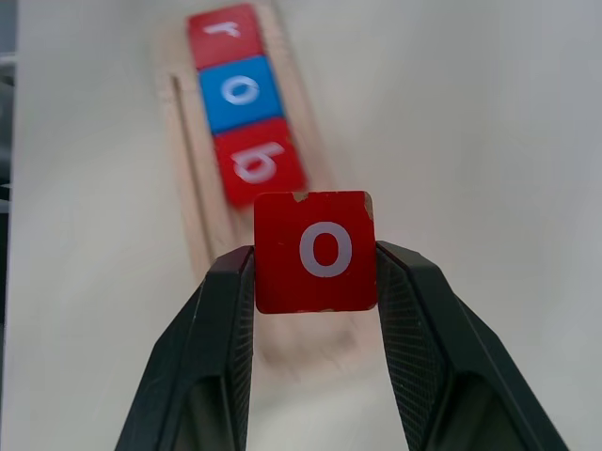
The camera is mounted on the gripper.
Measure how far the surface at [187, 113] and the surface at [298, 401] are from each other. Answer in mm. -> 135 mm
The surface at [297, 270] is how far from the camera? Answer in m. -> 0.097 m
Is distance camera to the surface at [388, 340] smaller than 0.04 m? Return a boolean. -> false
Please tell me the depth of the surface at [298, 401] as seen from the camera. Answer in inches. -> 5.1 in
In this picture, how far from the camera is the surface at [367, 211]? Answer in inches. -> 4.0 in
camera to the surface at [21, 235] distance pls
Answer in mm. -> 166 mm
